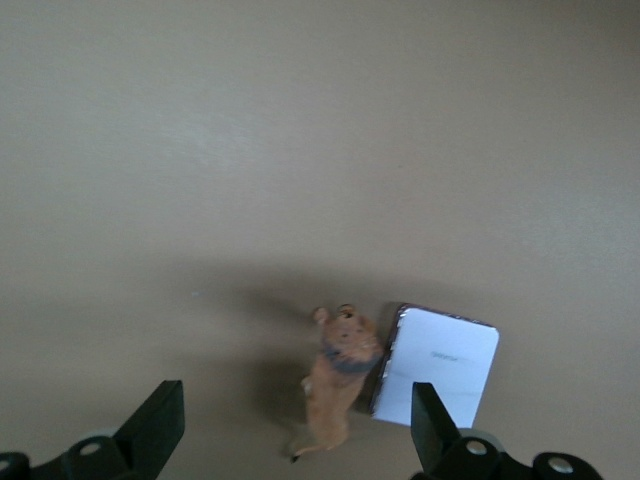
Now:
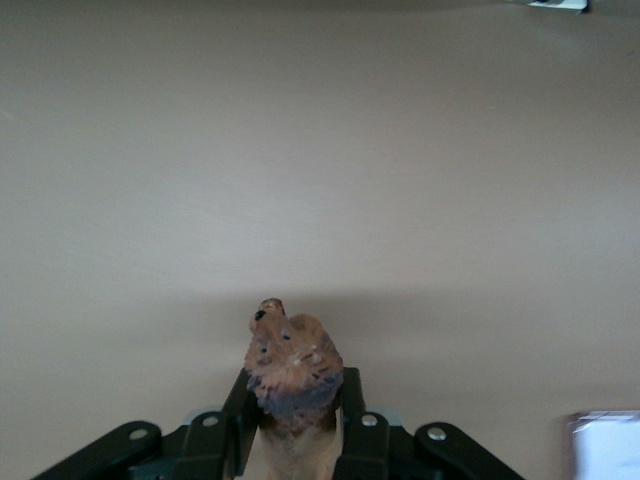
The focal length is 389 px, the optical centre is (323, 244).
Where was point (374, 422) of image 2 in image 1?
on the gripper
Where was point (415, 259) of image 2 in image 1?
[281, 99]
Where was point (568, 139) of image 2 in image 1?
[482, 26]
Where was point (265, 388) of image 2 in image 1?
moved
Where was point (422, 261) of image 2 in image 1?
[288, 103]
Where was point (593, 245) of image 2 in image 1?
[472, 144]
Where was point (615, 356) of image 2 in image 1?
[458, 260]
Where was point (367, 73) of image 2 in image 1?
out of view
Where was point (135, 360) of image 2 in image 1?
out of view
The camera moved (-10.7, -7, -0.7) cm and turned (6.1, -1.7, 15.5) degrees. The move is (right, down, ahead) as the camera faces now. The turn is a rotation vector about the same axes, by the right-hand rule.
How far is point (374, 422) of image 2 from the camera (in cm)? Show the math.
Match in image 1: it moves with the camera, so can't triangulate
Estimated depth ≈ 11.6 cm
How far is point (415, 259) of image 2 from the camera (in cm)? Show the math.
Match in image 1: (281, 99)
Lens distortion: small
Without the rotation = (281, 99) rotated by (-6.1, 1.7, -15.5) degrees = (263, 159)
Disparity in x = 263 - 415 = -152 px
Pixels from centre = 263 - 323 = -60 px
Depth = (focal length * move right - pixels from centre * move ahead) / disparity = (389 * (-10.7) - (-60) * (-0.7)) / (-152) = (-4162.3 - 42) / (-152) = -4204.3 / (-152) = 27.7 cm
